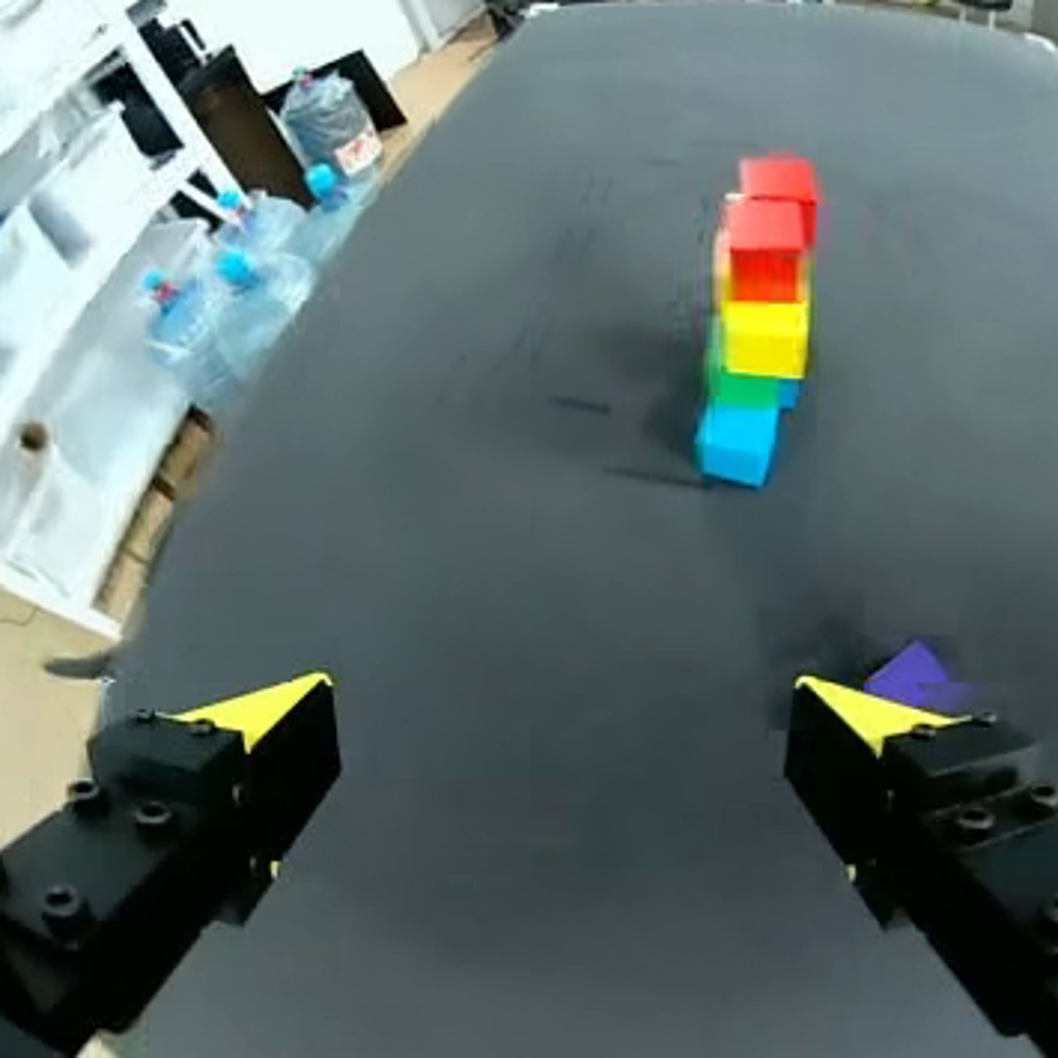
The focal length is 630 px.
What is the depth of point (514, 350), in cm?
37.9
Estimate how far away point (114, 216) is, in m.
1.14
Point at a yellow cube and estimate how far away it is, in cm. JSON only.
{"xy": [764, 338], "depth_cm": 23.8}
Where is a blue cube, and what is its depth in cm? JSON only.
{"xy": [731, 436], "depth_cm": 27.9}
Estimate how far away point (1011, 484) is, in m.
0.26
